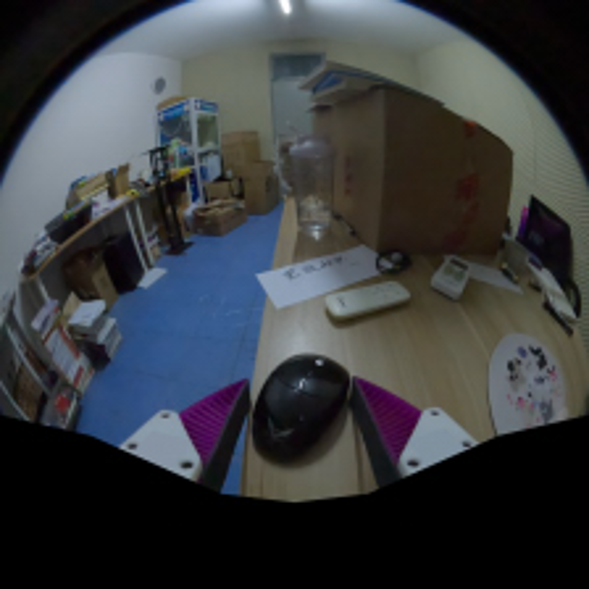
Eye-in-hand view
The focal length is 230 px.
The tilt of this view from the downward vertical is 52°.
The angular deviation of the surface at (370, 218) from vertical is 2°.
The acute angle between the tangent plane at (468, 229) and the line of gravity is 1°.
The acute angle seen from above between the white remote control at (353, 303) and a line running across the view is 16°.
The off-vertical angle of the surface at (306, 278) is 89°.
